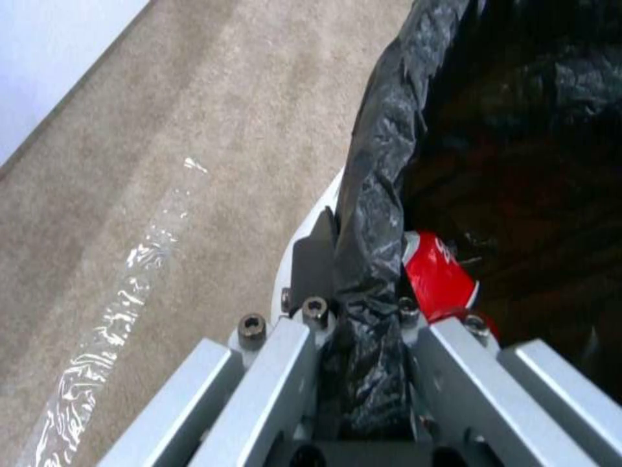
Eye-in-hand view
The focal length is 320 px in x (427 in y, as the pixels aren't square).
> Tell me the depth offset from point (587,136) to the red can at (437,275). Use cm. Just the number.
6
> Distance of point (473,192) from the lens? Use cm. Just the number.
22
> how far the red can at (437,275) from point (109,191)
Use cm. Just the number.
47
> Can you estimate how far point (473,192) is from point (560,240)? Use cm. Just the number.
6
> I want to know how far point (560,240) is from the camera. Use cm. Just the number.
21
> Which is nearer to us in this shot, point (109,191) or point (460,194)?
point (460,194)
